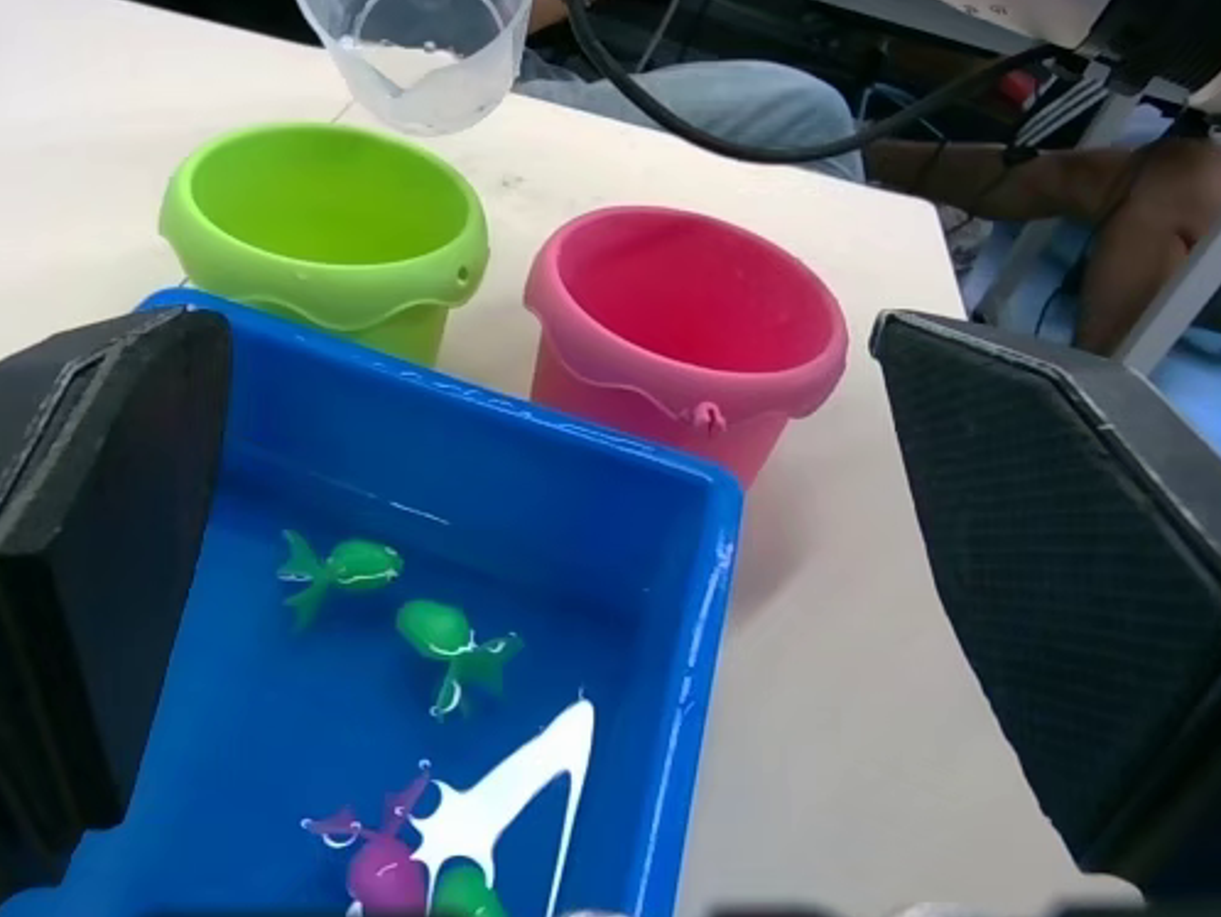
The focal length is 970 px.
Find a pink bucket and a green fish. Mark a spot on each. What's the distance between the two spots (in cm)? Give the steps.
Pink bucket: at (690, 337), depth ≈ 37.8 cm
Green fish: at (359, 565), depth ≈ 29.9 cm
Offset across the image ≈ 14.0 cm
Depth offset = 37.8 − 29.9 = 7.9 cm
Straight-line distance = √(offset across the image² + depth offset²) = √(14.0² + 7.9²) = 16.1 cm
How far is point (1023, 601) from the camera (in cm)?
7.5
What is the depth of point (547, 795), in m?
0.260
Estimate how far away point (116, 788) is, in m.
0.070
